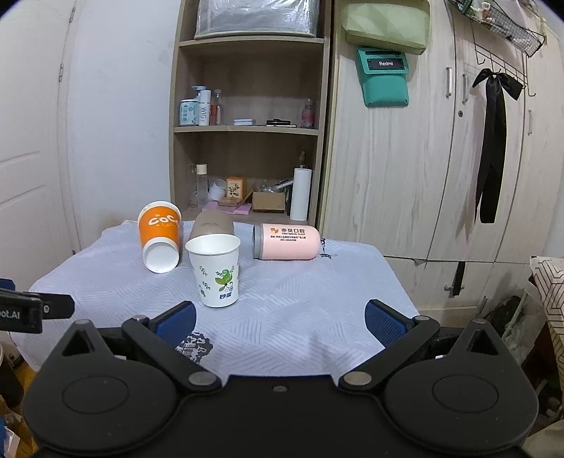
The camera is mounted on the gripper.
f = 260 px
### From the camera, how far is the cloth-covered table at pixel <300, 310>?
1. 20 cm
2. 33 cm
2

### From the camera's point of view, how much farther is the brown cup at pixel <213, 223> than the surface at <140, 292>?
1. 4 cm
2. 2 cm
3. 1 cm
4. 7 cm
4

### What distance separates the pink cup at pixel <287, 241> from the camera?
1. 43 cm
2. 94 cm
1

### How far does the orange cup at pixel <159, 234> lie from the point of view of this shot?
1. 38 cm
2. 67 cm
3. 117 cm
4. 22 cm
1

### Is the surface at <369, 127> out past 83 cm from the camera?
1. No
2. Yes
1

